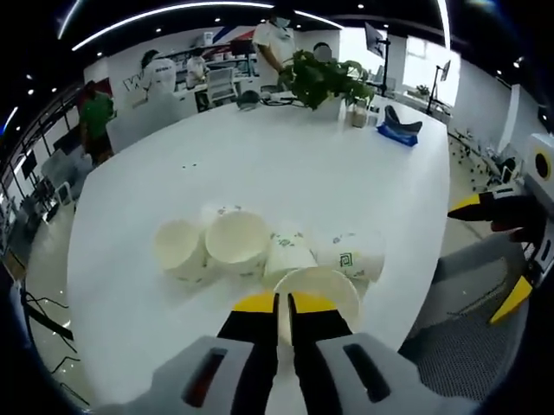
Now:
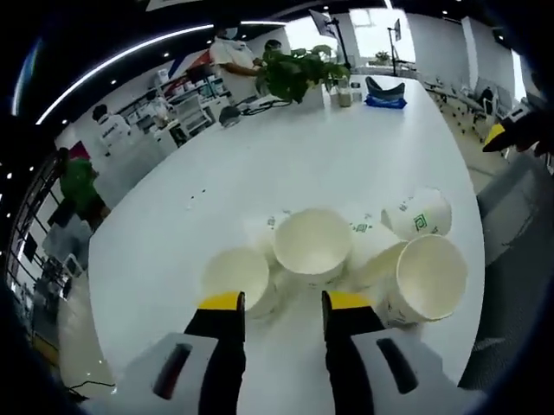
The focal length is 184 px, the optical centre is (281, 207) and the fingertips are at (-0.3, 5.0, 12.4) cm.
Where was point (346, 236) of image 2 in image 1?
[262, 244]
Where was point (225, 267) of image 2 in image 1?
[171, 234]
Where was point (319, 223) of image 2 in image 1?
[249, 226]
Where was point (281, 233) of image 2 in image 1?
[218, 223]
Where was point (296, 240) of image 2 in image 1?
[225, 233]
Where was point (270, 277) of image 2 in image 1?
[198, 253]
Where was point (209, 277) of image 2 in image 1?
[158, 237]
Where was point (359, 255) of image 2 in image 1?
[272, 264]
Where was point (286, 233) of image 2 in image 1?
[220, 224]
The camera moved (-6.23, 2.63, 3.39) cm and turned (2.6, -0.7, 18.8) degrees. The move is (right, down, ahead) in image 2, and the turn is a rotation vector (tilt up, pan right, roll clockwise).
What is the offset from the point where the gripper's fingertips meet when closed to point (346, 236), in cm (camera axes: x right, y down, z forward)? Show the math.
Same point in image 1: (262, 244)
Lens distortion: small
Corrected for the turn = (262, 244) rotated by (-2.6, 0.7, -18.8) degrees = (278, 256)
Parallax in x = 278 − 346 = -68 px
Pixels from centre = 278 − 281 = -3 px
Depth = (focal length × move right − pixels from centre × move ahead) ÷ parallax = (184 × (-6.23) − (-3) × 3.39) ÷ (-68) = (-1146.32 − (-10.17)) ÷ (-68) = -1136.15 ÷ (-68) = 16.7 cm
Right of the camera ≈ 6.3 cm
Down from the camera ≈ 2.8 cm
Offset = (right, down, depth) − fingertips = (6.3, 2.8, 16.7) − (-0.3, 5.0, 12.4) = (6.6, -2.2, 4.3) cm
Would closing now pinch that exact spot? no
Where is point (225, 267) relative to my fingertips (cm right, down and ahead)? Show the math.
Same point in image 1: (171, 234)
Lens distortion: too large to triangulate
Depth ≈ 16.4 cm
Right of the camera ≈ -5.4 cm
Down from the camera ≈ 5.8 cm
Offset = (right, down, depth) − fingertips = (-5.4, 5.8, 16.4) − (-0.3, 5.0, 12.4) = (-5.1, 0.8, 4.0) cm
Would closing now pinch that exact spot? no
